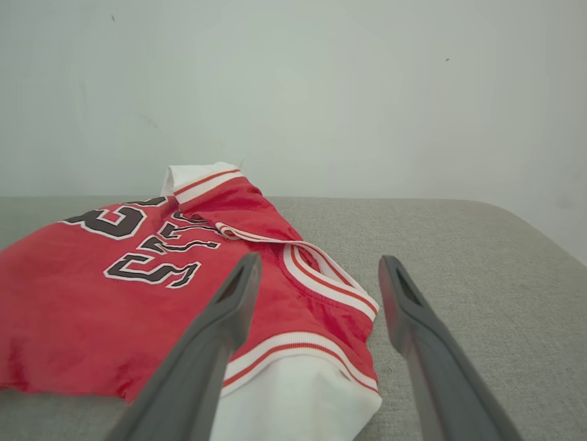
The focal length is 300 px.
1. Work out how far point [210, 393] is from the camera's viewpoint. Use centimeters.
around 6.6 centimeters
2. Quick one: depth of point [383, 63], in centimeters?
around 53.1 centimeters
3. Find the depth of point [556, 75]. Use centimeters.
around 51.5 centimeters
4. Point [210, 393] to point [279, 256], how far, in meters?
around 0.195 meters
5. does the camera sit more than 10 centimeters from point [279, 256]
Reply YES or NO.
YES
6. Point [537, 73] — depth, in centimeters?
around 51.7 centimeters
